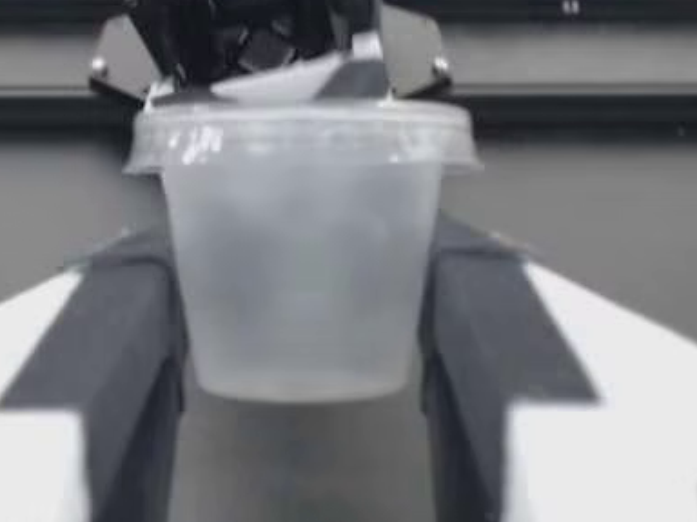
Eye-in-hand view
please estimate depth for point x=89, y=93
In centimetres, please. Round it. The depth is 60cm.
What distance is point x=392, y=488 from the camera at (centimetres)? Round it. Roughly 37cm.
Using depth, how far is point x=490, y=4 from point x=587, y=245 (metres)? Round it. About 0.28m apart.
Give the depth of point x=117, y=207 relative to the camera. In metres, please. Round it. That's 0.54m.
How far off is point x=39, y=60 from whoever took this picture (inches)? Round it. It's 28in away.
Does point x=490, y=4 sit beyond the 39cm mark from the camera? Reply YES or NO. YES
